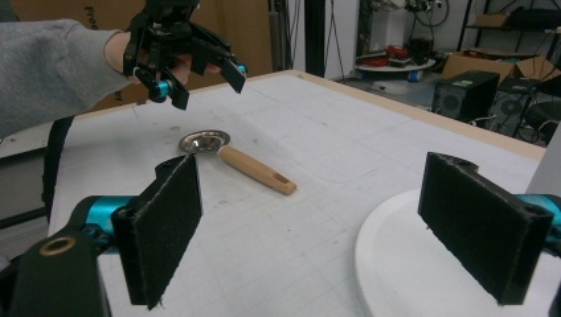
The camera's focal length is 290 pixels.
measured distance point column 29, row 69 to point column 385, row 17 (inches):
141
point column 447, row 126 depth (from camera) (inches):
17
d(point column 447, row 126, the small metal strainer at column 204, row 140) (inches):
15
